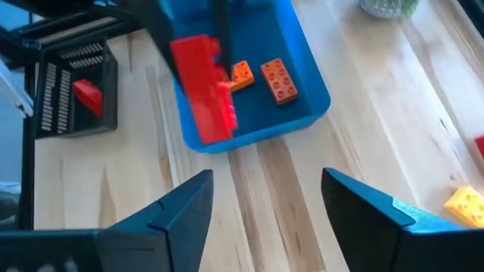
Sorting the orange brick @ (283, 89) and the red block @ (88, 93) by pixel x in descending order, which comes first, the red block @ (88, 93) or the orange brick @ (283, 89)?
The orange brick.

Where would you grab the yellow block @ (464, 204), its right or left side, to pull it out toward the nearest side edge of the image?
Right.

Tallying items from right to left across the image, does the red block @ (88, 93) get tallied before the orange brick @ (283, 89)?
No.

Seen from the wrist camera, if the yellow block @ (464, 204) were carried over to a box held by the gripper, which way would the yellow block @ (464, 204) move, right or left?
Left.

